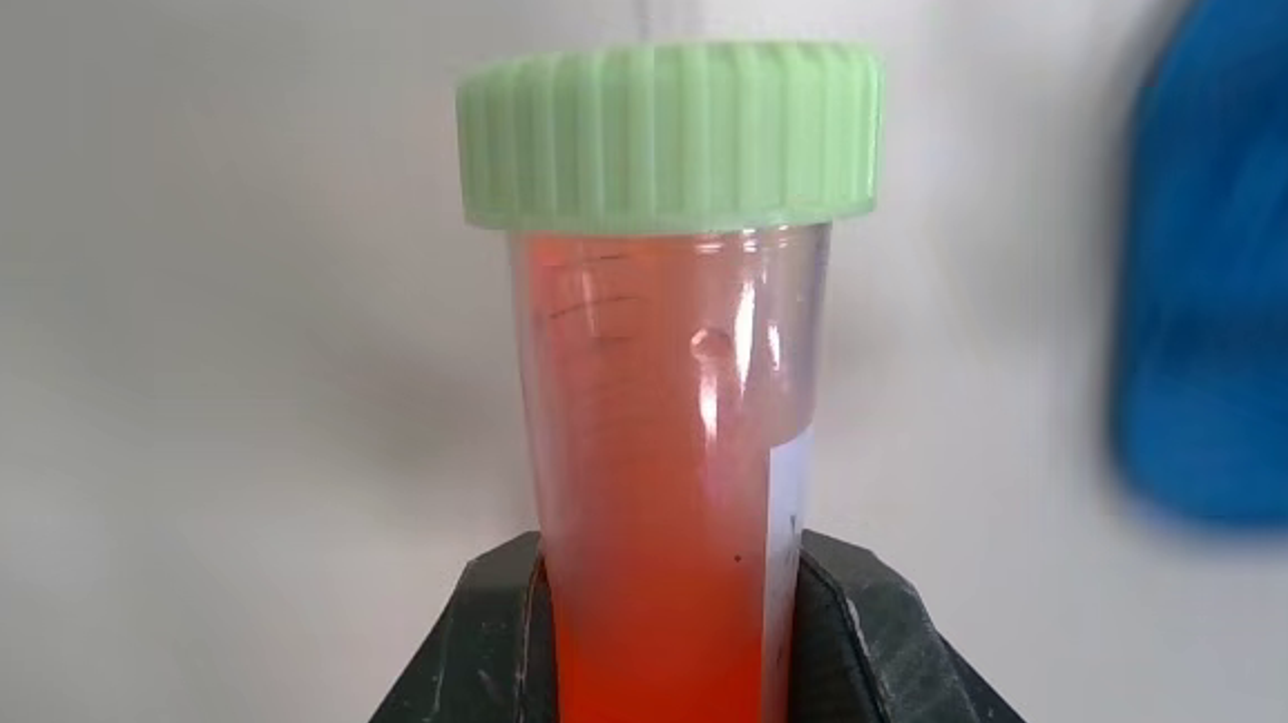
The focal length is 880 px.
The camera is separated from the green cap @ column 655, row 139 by 6 centimetres.
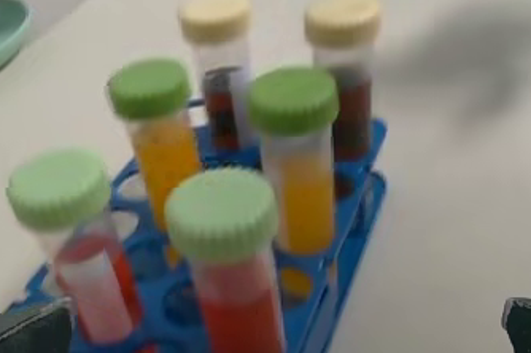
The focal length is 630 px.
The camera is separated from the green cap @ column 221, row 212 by 19 centimetres.
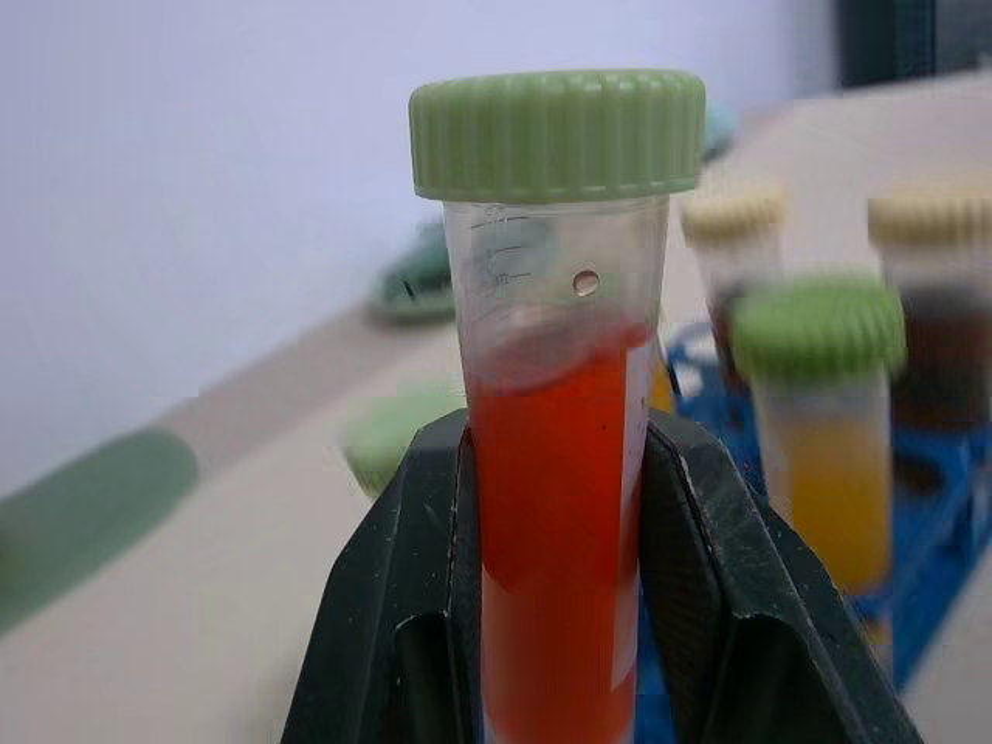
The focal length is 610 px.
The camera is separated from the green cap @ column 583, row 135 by 6 centimetres.
